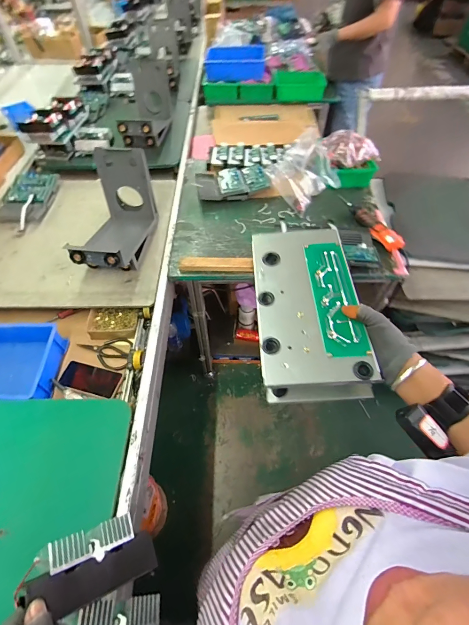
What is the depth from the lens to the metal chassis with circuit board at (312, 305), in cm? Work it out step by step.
Edge pixels: (308, 230), (322, 402)
True span parallel to the image plane: about 27.0 cm
Span in pixels = sqrt((322 - 308)^2 + (402 - 230)^2) = 173 px
Focal length: about 310 px
Distance = focal length * true span / span in pixels = 310 * 27.0 / 173 = 48.4 cm
